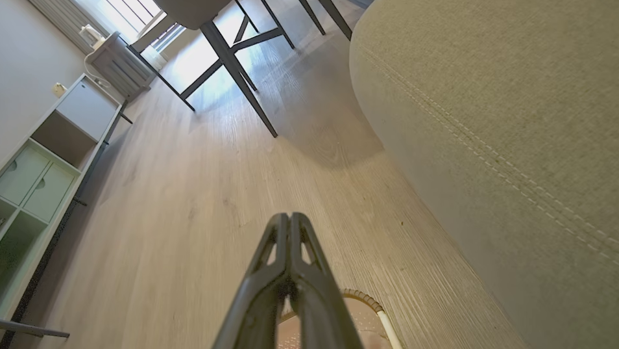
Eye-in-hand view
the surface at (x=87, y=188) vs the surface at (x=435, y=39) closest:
The surface at (x=435, y=39)
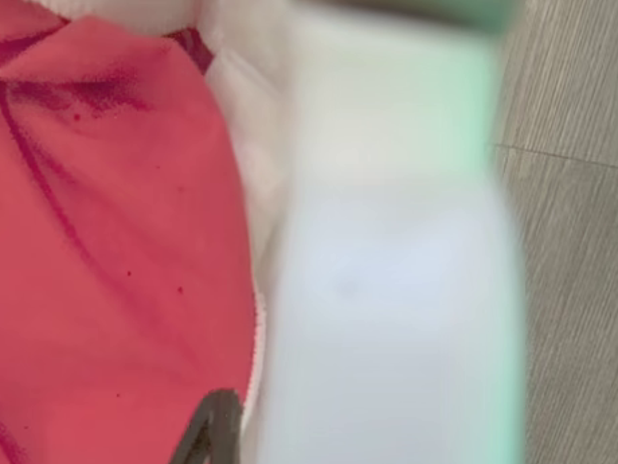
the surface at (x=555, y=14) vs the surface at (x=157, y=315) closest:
The surface at (x=157, y=315)
